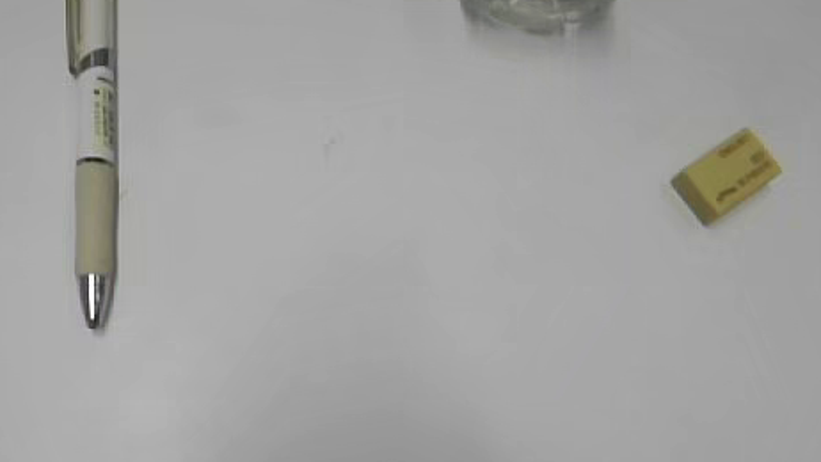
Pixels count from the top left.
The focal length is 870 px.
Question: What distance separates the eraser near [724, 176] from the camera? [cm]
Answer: About 31.3 cm.

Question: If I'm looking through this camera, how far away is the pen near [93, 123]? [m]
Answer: Its depth is about 0.286 m.

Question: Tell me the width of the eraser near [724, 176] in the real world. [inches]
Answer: I'd put it at 0.9 in.

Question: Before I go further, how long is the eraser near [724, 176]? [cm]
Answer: 3.5 cm, roughly.

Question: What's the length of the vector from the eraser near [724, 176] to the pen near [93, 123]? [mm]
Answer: I get 217 mm.

